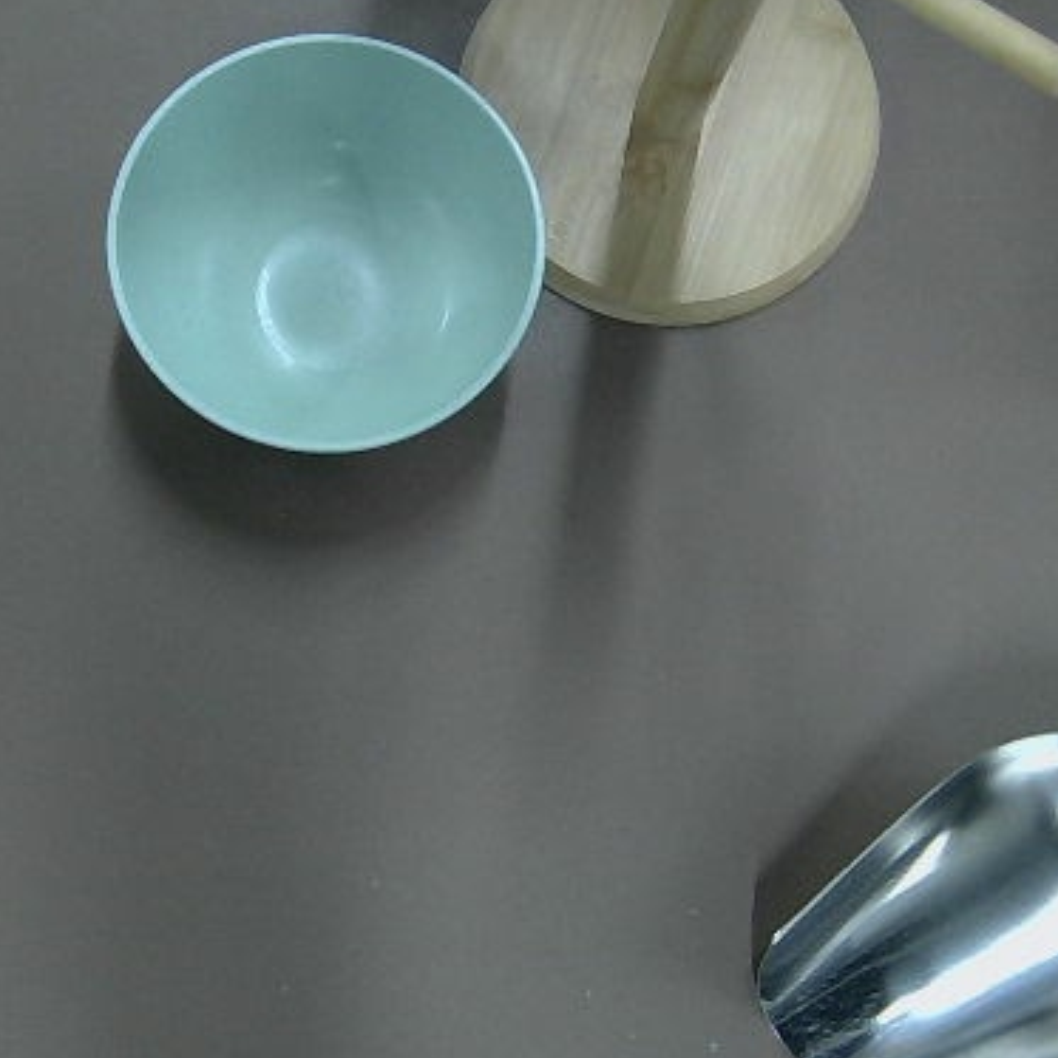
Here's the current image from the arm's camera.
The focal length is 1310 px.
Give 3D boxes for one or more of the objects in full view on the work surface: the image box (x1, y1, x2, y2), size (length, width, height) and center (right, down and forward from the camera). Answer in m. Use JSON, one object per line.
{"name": "light green bowl", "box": [108, 34, 545, 451], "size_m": [0.132, 0.127, 0.053], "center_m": [-0.066, -0.088, 0.430]}

